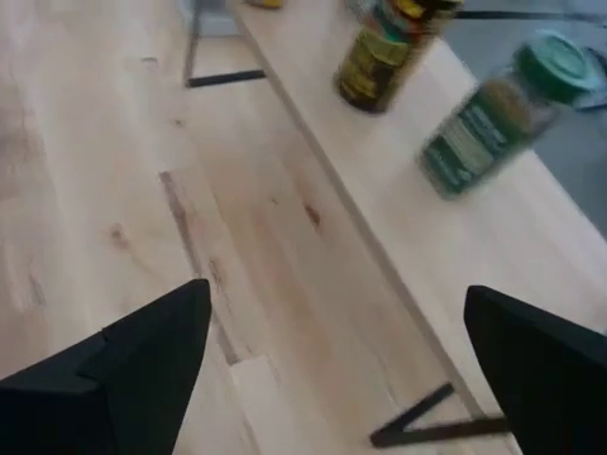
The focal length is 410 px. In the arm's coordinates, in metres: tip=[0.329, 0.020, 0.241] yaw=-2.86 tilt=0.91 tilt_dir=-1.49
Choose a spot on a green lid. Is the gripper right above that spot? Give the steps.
Green lid: pixel (559, 68)
Where the gripper would land: (234, 409)
Gap right in the picture ≈ 0.128 m
Gap up in the picture ≈ 0.141 m
Picture right, in the arm's axes = (cos(yaw), sin(yaw)) = (cos(-2.86), sin(-2.86)) = (-0.961, -0.278)
Picture up, in the arm's axes = (-sin(yaw), cos(yaw)) = (0.278, -0.961)
Move = gap right × picture right + gap up × picture up = 0.128 × (-0.961, -0.278) + 0.141 × (0.278, -0.961) = (-0.084, -0.171) m
New position = tip + move = (0.329, 0.020) + (-0.084, -0.171) = (0.245, -0.151) m
Distance to move = √((-0.084)² + (-0.171)²) = 0.191 m
Lined up (within 0.02 m)? 0.191 ≥ 0.02, so no
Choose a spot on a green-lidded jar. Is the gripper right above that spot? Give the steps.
Green-lidded jar: pixel (511, 109)
Where the gripper would land: (234, 409)
Gap right in the picture ≈ 0.120 m
Gap up in the picture ≈ 0.137 m
Picture right, in the arm's axes = (cos(yaw), sin(yaw)) = (cos(-2.86), sin(-2.86)) = (-0.961, -0.278)
Picture up, in the arm's axes = (-sin(yaw), cos(yaw)) = (0.278, -0.961)
Move = gap right × picture right + gap up × picture up = 0.120 × (-0.961, -0.278) + 0.137 × (0.278, -0.961) = (-0.077, -0.165) m
New position = tip + move = (0.329, 0.020) + (-0.077, -0.165) = (0.252, -0.145) m
Distance to move = √((-0.077)² + (-0.165)²) = 0.182 m
Lined up (within 0.02 m)? 0.182 ≥ 0.02, so no
